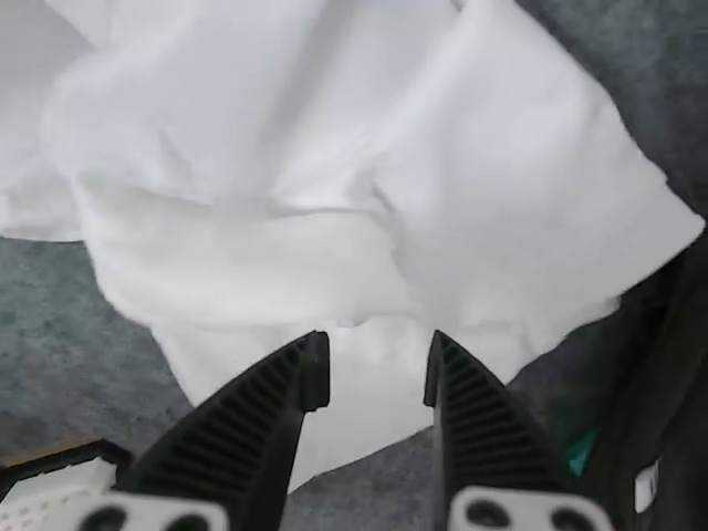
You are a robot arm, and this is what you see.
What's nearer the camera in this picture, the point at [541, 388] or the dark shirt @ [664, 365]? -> The dark shirt @ [664, 365]
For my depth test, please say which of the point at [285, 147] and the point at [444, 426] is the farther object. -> The point at [285, 147]
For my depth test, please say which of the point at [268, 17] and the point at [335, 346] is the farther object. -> The point at [335, 346]
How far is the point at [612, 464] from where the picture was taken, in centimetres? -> Roughly 18.1 cm
